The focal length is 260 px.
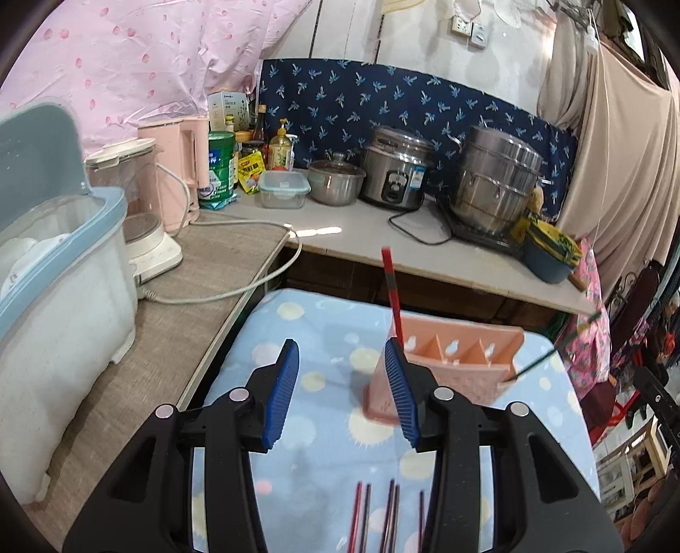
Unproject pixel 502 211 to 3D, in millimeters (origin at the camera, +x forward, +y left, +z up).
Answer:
(678, -498, 198)

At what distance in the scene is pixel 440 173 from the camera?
3.299 ft

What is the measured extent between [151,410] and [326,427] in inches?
8.52

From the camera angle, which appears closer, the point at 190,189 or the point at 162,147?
the point at 162,147

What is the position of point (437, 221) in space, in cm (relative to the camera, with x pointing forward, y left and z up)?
(86.7, -34.3, 19.2)

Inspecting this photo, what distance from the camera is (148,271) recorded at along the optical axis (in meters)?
0.34

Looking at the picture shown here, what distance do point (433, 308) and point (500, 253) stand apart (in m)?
0.31

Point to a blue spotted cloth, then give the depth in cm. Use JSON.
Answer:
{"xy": [323, 340], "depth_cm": 41.7}

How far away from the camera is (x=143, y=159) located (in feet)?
1.07

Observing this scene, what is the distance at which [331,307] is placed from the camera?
48.6 cm

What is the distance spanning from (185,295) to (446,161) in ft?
3.47

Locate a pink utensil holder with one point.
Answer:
[459, 361]

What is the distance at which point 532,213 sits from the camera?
780 mm

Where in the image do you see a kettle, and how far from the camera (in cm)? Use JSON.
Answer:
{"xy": [145, 212], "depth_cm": 41.5}

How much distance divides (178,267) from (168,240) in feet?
0.21

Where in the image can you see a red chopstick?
(393, 293)

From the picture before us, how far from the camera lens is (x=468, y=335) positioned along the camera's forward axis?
0.29 m

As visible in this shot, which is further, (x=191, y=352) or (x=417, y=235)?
(x=417, y=235)

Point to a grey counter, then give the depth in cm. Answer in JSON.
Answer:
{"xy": [202, 266], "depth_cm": 41.5}

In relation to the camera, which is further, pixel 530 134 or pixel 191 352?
pixel 530 134

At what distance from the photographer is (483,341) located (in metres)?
0.29

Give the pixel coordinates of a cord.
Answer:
(238, 289)

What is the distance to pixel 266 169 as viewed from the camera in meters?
0.89
